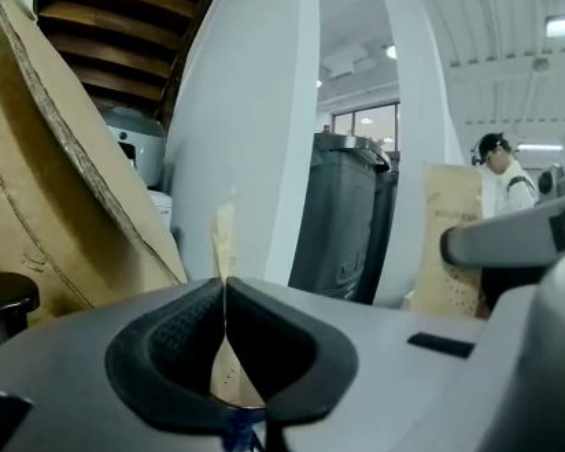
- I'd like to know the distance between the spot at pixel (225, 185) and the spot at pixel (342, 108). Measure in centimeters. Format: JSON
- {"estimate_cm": 603.2}
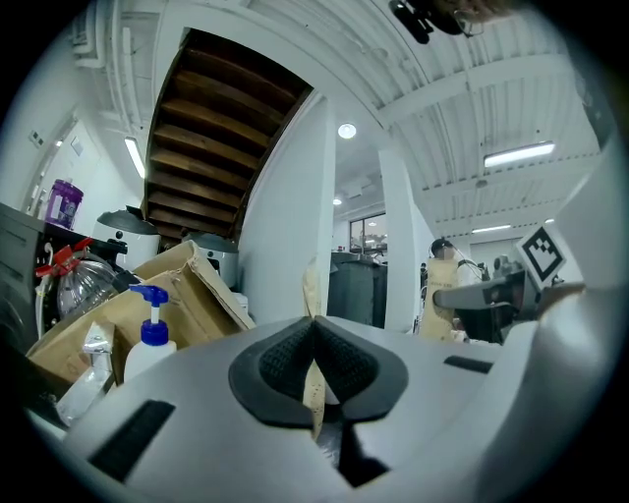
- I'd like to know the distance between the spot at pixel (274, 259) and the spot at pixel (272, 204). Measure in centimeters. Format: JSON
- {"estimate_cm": 55.8}
